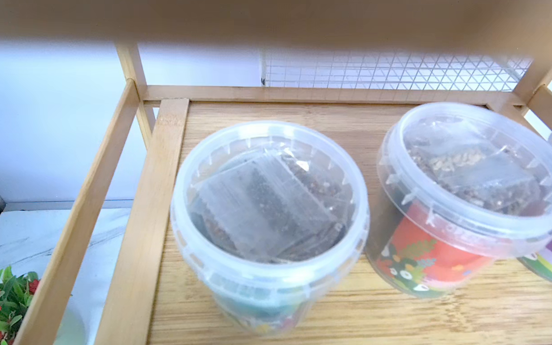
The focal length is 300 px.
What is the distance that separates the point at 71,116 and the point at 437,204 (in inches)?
21.91

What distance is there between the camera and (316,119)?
0.215 metres

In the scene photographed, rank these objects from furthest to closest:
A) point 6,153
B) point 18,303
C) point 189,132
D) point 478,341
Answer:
point 6,153 → point 18,303 → point 189,132 → point 478,341

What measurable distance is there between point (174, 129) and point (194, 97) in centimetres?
3.8

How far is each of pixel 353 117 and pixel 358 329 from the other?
0.139 meters

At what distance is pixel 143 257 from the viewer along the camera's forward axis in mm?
133

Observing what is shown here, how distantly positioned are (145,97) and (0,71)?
36.6cm

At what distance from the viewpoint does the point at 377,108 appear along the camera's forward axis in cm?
22.8

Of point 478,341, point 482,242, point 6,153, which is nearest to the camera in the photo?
point 482,242

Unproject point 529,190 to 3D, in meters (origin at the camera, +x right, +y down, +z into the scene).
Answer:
(0.092, 0.007, 0.111)

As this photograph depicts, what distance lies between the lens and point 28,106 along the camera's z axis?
1.555 ft

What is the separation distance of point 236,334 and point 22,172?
644 millimetres

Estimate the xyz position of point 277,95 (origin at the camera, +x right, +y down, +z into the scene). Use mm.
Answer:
(1, -52, 229)

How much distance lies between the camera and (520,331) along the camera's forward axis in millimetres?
126

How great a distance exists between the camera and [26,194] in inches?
20.86

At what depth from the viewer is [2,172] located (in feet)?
1.825

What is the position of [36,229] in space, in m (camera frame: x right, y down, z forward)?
(-0.395, 0.089, 0.482)

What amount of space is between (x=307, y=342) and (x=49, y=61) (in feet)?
1.635

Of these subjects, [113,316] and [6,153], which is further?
[6,153]

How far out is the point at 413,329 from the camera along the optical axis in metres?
0.124

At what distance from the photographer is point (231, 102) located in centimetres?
22.4

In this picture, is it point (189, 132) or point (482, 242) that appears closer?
point (482, 242)
